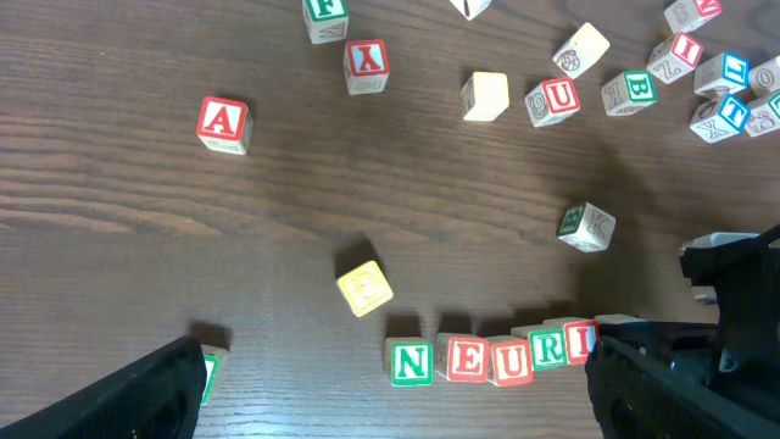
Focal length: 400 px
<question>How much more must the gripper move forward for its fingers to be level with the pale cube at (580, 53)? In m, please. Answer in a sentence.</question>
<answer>The along-axis distance from the fingertips to the pale cube at (580, 53) works out to 0.308 m.</answer>
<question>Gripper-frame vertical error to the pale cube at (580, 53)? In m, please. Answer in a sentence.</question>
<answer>The up/down move of the end effector in its own frame that lines it up with the pale cube at (580, 53) is 0.052 m up.</answer>
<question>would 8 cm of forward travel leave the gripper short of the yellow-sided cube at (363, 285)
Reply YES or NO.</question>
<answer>YES</answer>
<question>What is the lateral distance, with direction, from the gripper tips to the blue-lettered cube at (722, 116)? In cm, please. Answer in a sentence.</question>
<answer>Measured left/right from the fingertips, the blue-lettered cube at (722, 116) sits 30.8 cm right.</answer>
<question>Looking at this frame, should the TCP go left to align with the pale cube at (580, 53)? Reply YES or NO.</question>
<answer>NO</answer>
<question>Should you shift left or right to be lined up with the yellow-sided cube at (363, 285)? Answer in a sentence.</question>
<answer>Horizontally, the yellow-sided cube at (363, 285) is offset from the gripper to the left.</answer>
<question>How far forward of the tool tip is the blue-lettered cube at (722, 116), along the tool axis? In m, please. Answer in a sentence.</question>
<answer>Only counting the approach direction, the blue-lettered cube at (722, 116) is forward of the fingertip plane by 0.301 m.</answer>
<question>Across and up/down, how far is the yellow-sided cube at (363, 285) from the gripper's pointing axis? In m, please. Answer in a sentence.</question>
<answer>To line the gripper up with the yellow-sided cube at (363, 285) in its own frame, it should move 0.020 m left and 0.091 m down.</answer>
